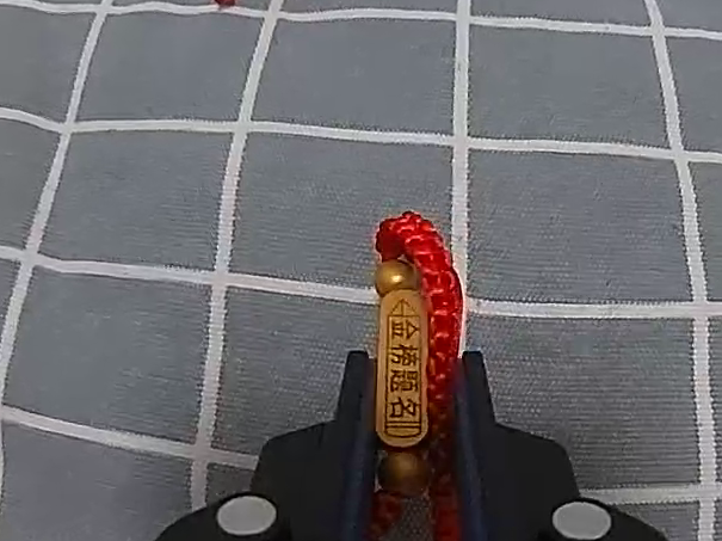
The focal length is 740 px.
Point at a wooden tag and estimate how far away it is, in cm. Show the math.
Pixel: (405, 315)
Opposite edges: (401, 289), (401, 447)
Size in the image = 447 - 289 = 158 px
True size: about 2.6 cm
Distance from the camera = focal length * true size / size in the image = 740 * 2.6 / 158 = 12.2 cm
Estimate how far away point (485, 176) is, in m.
0.158
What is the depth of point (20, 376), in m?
0.141
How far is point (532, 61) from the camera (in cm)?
17.4
